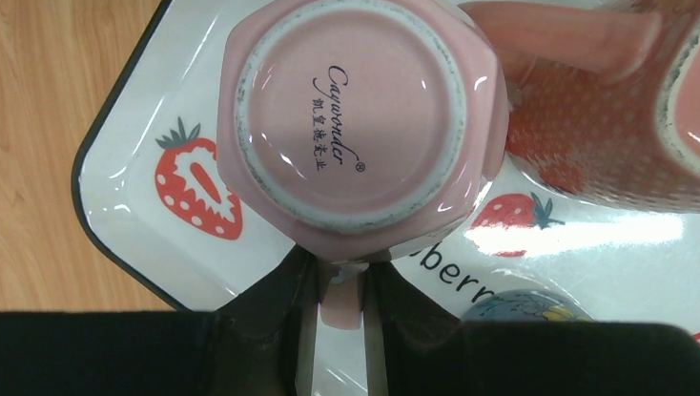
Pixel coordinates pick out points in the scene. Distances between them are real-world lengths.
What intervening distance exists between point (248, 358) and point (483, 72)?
68 millimetres

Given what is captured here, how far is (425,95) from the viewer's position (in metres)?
0.082

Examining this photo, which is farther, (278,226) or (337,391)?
(337,391)

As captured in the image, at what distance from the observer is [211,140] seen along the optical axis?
0.217 m

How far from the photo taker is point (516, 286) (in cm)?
21.0

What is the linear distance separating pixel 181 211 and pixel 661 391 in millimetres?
227

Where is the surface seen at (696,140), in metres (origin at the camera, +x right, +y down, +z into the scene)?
(0.081, -0.013, 0.096)

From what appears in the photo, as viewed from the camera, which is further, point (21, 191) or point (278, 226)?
point (21, 191)

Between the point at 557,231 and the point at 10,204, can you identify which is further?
the point at 10,204

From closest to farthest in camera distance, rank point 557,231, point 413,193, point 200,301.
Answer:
point 413,193
point 557,231
point 200,301

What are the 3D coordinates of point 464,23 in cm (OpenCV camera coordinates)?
(2.4, -3.6, 8.5)

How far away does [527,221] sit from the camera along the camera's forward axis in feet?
0.670

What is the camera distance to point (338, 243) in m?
0.091

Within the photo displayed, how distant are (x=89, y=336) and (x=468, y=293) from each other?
0.666 feet

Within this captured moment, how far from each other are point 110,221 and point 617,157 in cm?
23.3

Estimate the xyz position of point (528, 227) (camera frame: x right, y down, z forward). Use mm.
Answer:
(88, 15, 205)

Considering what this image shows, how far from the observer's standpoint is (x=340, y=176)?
0.285 ft

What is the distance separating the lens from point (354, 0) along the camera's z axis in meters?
0.080

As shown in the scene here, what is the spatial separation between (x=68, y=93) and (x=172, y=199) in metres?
0.085

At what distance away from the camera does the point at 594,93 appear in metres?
0.116

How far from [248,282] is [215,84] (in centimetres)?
10.8

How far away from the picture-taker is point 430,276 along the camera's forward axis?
0.705 feet

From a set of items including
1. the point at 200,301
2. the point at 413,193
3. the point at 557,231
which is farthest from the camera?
the point at 200,301
